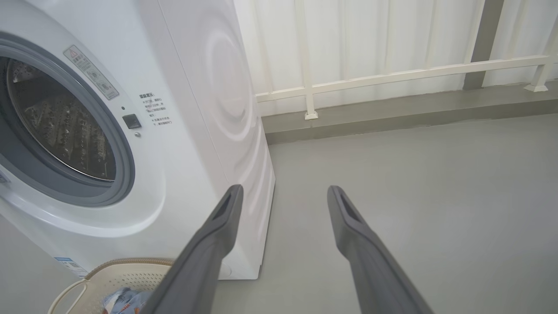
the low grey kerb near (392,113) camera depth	42 inches
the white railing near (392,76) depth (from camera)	42 inches
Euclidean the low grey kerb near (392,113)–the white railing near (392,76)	7 inches
